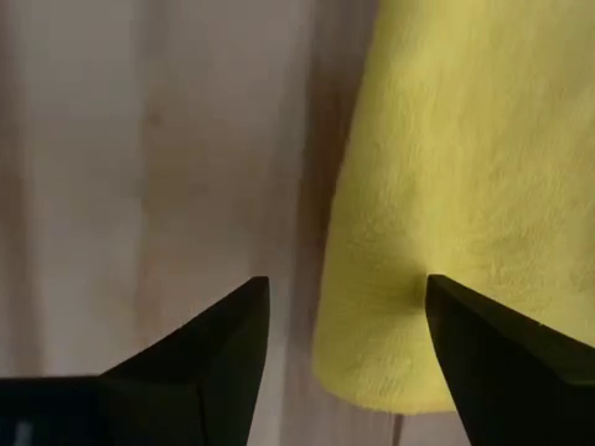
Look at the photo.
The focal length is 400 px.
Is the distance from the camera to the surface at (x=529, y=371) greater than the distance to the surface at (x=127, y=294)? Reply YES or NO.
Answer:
NO.
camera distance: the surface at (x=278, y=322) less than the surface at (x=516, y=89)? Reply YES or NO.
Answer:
NO.
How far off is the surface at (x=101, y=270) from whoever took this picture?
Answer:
0.138m.
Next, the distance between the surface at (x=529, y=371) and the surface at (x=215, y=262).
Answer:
0.096m.
